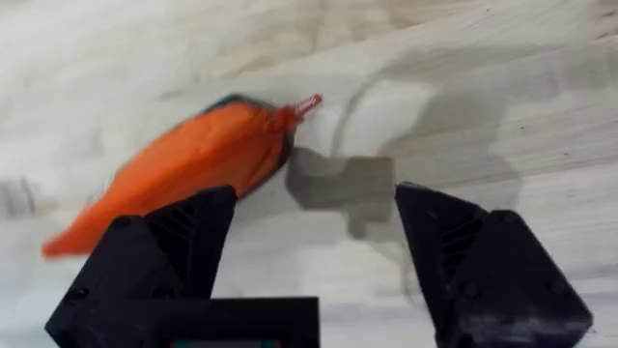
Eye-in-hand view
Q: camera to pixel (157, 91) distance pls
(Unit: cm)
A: 34.5
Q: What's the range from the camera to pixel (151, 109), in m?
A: 0.349
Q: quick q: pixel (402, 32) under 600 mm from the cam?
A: yes
